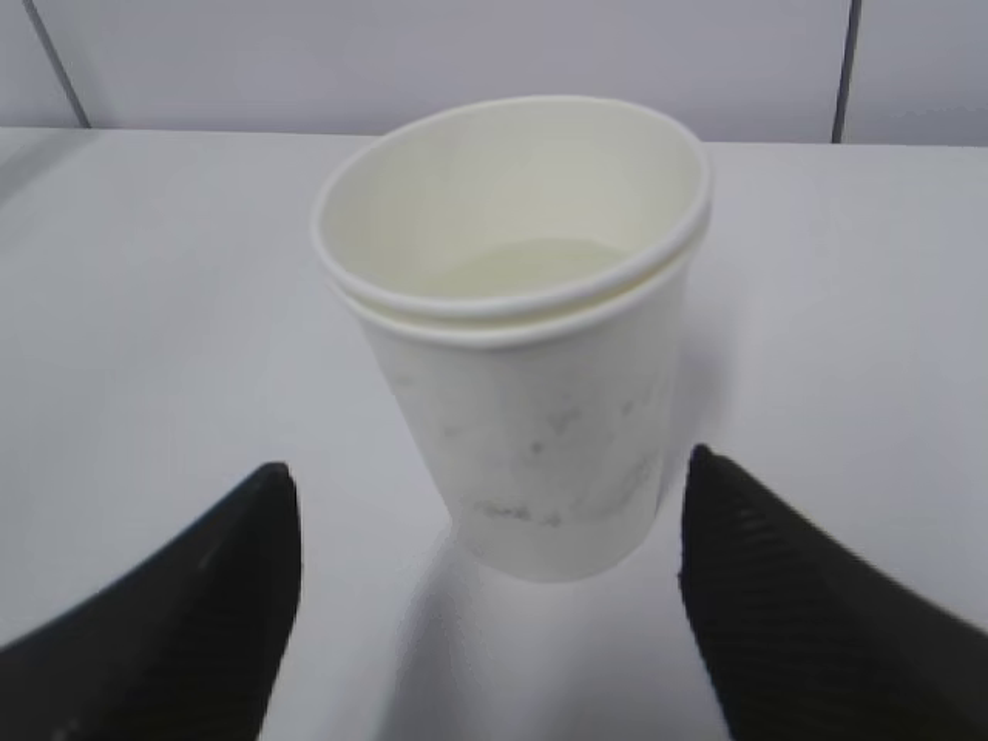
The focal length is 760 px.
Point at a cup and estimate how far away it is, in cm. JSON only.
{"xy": [517, 332], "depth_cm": 11.6}
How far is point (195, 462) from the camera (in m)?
0.222
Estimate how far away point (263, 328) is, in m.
0.269
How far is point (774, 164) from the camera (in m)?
0.304
